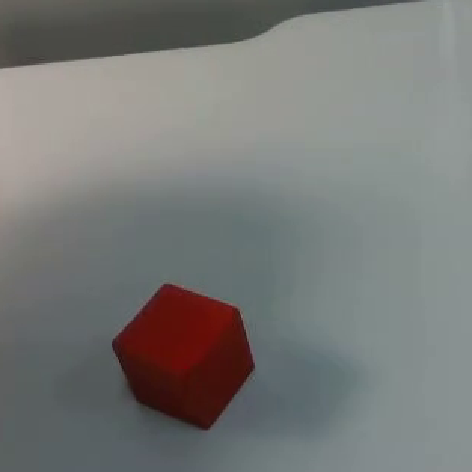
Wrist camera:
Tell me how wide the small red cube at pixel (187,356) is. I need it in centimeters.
I'd say 6.9 cm.
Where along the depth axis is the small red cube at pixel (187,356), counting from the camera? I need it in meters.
About 0.467 m.
